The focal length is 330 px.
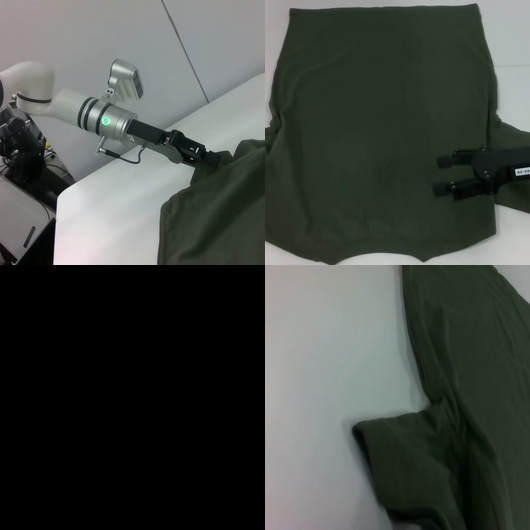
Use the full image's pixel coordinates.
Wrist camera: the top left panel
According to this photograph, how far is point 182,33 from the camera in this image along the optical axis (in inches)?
30.80

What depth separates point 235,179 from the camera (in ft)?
1.572

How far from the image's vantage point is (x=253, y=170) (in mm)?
474

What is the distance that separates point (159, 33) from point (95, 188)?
37.9 cm

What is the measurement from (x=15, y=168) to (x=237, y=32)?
132.9 cm

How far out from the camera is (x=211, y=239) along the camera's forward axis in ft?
1.331

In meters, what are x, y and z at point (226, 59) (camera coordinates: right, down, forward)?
(0.231, -0.180, 0.819)

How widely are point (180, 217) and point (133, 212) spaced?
4.62 inches

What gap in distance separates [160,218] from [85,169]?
1.295ft

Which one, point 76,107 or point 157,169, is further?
point 157,169

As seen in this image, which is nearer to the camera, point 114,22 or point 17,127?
point 114,22

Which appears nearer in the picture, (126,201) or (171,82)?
(126,201)

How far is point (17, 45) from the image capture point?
0.729 meters

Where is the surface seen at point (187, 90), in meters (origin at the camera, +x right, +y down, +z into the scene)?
(0.137, -0.105, 0.825)

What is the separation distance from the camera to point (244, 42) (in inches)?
32.02

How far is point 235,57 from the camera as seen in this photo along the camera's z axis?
0.820 meters

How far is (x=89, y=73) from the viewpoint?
0.774m
